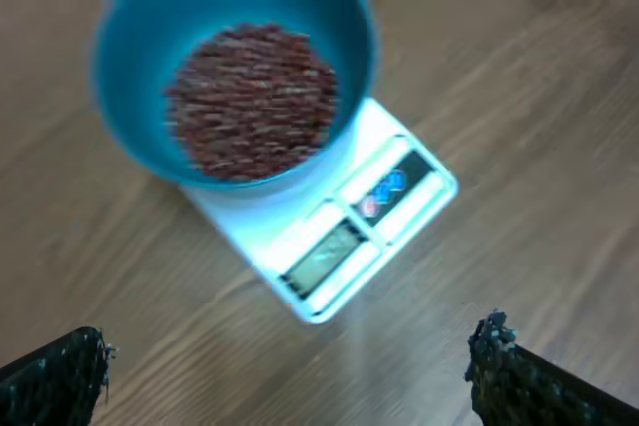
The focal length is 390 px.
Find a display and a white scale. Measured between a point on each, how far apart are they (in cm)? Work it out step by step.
Display: pixel (329, 253), depth ≈ 27.8 cm
White scale: pixel (318, 230), depth ≈ 28.0 cm
Gap in the image plane ≈ 1.9 cm
Depth gap = 28.0 − 27.8 = 0.2 cm
Total distance = √(gap in the image plane² + depth gap²) = √(1.9² + 0.2²) = 1.9 cm
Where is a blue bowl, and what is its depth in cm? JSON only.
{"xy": [153, 31], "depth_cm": 26.4}
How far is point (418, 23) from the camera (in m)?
0.335
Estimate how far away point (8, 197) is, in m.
0.322
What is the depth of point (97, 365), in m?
0.094
